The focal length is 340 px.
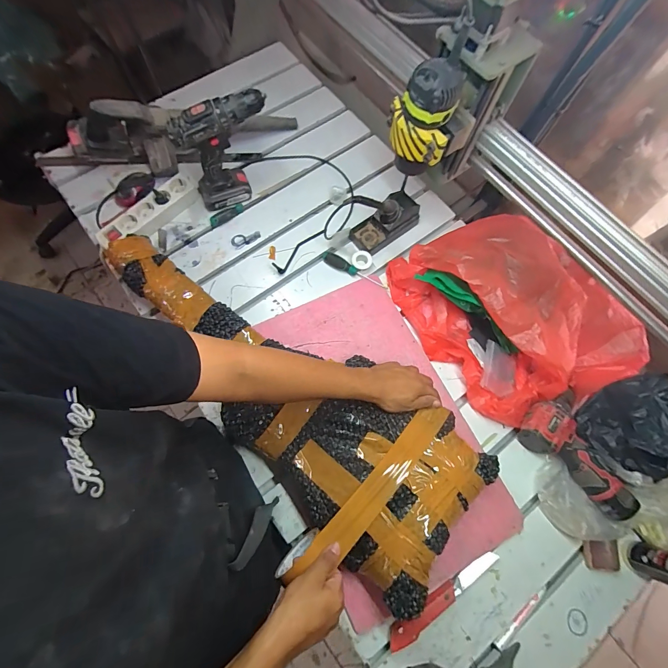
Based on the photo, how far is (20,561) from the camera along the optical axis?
0.607 feet

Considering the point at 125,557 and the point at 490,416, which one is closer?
the point at 125,557

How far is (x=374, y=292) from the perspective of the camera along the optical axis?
0.711 metres

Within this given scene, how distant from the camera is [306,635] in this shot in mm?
394

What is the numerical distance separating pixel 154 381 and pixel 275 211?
0.564 meters

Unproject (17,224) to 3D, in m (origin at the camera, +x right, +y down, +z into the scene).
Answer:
(-1.326, -0.459, 1.412)

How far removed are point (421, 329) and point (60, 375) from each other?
0.557 meters

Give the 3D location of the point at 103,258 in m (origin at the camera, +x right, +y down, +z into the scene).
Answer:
(-0.486, -0.160, 0.711)

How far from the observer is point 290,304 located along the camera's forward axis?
70.6cm

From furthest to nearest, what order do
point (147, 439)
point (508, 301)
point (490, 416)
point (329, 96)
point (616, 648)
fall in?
point (616, 648) → point (329, 96) → point (490, 416) → point (508, 301) → point (147, 439)

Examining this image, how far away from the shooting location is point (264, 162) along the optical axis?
0.813 meters

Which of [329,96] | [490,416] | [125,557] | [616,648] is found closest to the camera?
[125,557]

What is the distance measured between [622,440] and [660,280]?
0.270 metres

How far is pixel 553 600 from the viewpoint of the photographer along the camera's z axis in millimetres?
557

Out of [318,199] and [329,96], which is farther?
[329,96]

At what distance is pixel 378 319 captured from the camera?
688mm

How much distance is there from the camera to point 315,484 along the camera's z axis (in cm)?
53.5

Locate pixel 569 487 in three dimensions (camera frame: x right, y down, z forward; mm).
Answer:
(409, 266, 586)

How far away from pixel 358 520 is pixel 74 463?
15.48 inches

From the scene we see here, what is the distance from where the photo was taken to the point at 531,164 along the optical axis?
0.566m

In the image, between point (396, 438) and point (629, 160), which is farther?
point (629, 160)

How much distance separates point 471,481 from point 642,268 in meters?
0.455

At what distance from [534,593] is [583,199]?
0.655 meters
